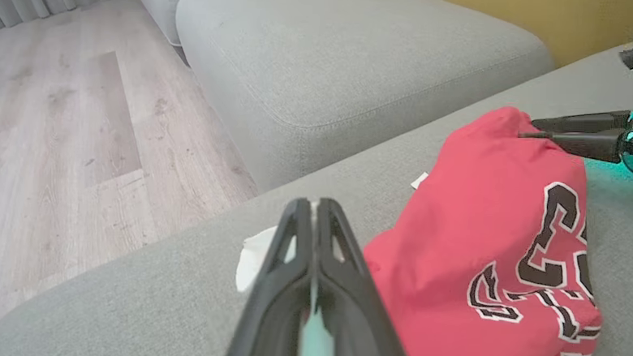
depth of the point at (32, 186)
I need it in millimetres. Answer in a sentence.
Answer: The point at (32, 186) sits about 1159 millimeters away.
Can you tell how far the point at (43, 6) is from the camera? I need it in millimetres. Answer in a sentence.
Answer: It's 2862 millimeters away.
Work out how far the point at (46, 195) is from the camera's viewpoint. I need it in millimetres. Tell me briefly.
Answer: 1116 millimeters, roughly.
